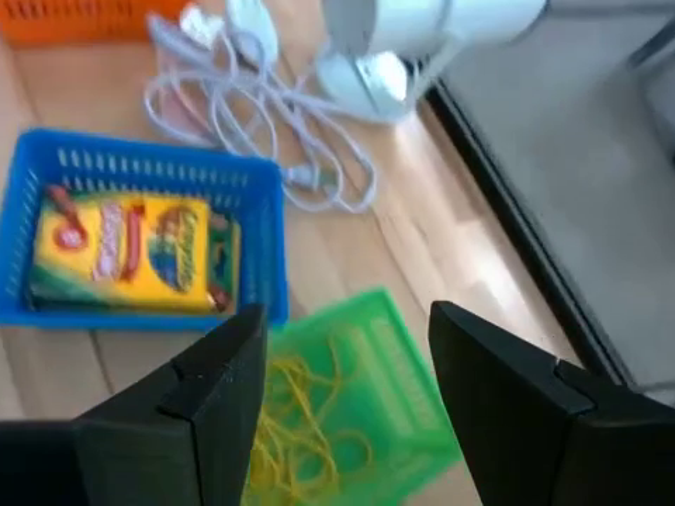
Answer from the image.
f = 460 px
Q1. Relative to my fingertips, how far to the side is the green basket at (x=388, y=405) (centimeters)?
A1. 3.9 right

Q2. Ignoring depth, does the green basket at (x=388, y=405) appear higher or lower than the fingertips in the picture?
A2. lower

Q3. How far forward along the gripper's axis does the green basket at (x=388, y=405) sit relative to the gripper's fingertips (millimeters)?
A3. 164

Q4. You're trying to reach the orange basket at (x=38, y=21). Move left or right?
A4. left

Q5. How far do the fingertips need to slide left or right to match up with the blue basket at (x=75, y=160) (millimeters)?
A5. 157 left

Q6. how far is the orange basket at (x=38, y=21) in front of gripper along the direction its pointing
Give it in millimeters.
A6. 263

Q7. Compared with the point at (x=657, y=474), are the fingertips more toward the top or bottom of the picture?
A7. top

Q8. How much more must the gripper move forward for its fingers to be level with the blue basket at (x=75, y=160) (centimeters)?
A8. 18.2

